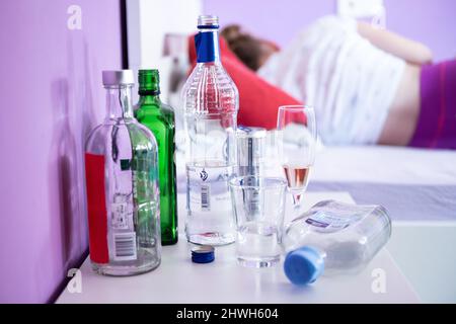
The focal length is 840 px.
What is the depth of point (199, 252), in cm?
110.2
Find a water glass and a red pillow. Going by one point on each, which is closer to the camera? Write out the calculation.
Water glass: at (258, 219), depth ≈ 110.8 cm
Red pillow: at (249, 90), depth ≈ 185.4 cm
Comparison: 110.8 < 185.4
Answer: water glass
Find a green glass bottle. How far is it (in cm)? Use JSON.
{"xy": [165, 147], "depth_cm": 116.1}
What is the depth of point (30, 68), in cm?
95.7
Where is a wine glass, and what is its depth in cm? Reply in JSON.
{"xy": [297, 147], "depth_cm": 118.0}
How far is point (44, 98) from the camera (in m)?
0.994
